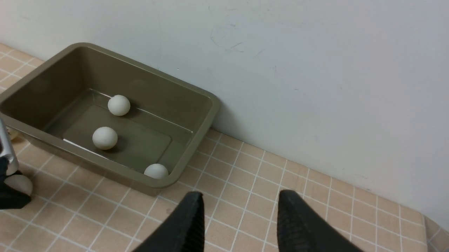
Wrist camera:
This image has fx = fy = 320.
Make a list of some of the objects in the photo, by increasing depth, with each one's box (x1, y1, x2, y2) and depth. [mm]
1. white ball: [144, 163, 169, 179], 523 mm
2. white ball: [92, 127, 118, 150], 544 mm
3. olive green plastic bin: [0, 43, 220, 194], 593 mm
4. white ball: [108, 95, 130, 116], 604 mm

